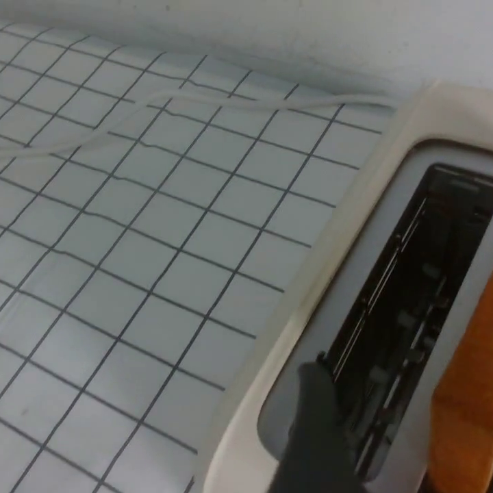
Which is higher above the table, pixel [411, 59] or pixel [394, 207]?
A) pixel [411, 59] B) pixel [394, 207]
B) pixel [394, 207]
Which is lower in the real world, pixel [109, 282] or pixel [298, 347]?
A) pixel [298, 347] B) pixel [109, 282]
B) pixel [109, 282]
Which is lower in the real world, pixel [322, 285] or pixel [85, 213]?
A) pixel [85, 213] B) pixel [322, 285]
A) pixel [85, 213]
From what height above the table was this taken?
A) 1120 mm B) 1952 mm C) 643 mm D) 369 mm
D) 369 mm
